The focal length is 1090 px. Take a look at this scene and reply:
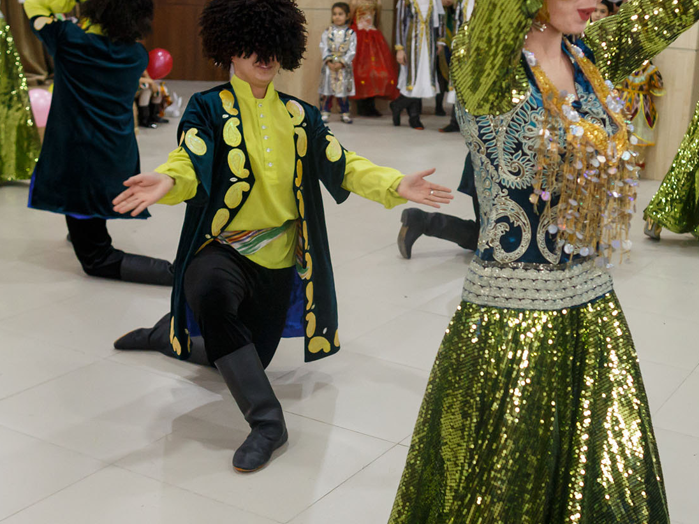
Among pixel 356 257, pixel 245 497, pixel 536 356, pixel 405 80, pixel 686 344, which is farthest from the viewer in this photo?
pixel 405 80

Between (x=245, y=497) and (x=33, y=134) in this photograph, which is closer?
(x=245, y=497)

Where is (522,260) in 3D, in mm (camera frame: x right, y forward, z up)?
(293, 1830, 3)

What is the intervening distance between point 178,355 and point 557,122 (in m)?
2.11

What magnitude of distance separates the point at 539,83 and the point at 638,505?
734 mm

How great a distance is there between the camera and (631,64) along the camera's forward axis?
2.04 metres

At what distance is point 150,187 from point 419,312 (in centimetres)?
237

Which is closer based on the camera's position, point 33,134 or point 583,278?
point 583,278

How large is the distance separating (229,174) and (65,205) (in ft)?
6.01

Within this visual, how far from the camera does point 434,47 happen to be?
9.75 metres

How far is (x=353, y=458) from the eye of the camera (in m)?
3.35

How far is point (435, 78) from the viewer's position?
986 cm

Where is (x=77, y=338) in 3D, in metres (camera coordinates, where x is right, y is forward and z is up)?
(-1.05, 4.33, -0.29)

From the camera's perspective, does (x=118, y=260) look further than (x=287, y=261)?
Yes

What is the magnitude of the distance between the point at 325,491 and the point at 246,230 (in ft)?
2.68

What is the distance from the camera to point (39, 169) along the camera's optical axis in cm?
485

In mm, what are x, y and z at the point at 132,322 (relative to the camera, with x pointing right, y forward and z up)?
(-878, 4536, -244)

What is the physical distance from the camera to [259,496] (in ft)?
10.2

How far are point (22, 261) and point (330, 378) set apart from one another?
6.69 ft

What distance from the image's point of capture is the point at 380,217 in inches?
256

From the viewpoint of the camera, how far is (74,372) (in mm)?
3996

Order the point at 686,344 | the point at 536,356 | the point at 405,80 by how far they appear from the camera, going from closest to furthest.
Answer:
the point at 536,356 < the point at 686,344 < the point at 405,80

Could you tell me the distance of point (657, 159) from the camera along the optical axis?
802 centimetres
